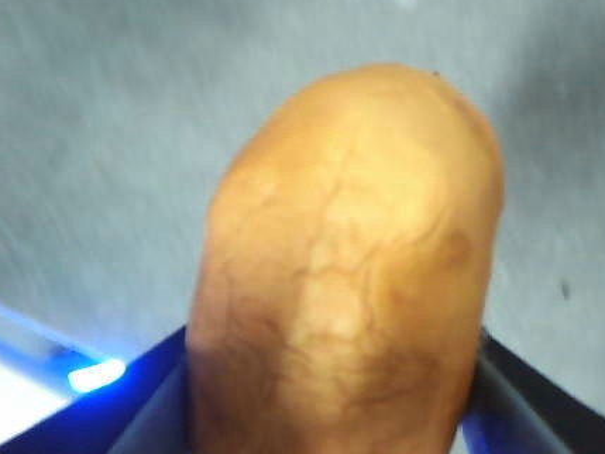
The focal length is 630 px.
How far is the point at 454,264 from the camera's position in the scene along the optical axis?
0.095 m

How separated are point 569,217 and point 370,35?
133 mm

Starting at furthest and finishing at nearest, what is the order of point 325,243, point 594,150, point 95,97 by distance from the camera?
1. point 95,97
2. point 594,150
3. point 325,243

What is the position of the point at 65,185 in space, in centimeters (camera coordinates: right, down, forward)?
(-12.3, -2.2, 33.9)

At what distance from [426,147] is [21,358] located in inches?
12.38

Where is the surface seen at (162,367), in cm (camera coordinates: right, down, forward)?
(-2.3, 2.3, 10.8)

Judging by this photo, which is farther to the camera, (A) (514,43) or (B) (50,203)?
(B) (50,203)

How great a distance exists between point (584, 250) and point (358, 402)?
0.245 meters

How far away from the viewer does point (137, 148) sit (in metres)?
0.334

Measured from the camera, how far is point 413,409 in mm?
97

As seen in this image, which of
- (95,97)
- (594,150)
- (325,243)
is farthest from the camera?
(95,97)

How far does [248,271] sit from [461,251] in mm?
33

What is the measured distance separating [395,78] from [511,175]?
22.0 cm

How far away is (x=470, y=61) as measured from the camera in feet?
1.013

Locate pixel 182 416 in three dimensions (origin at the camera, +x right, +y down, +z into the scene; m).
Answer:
(-0.021, 0.034, 0.116)

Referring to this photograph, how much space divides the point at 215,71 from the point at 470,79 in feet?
0.423

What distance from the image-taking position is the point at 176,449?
0.117 m

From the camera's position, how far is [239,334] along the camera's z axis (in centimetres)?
9.8

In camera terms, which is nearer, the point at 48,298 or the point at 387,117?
the point at 387,117

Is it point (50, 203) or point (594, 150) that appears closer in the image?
point (594, 150)

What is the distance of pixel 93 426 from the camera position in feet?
0.291

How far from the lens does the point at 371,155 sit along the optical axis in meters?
0.094

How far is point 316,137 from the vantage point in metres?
0.098
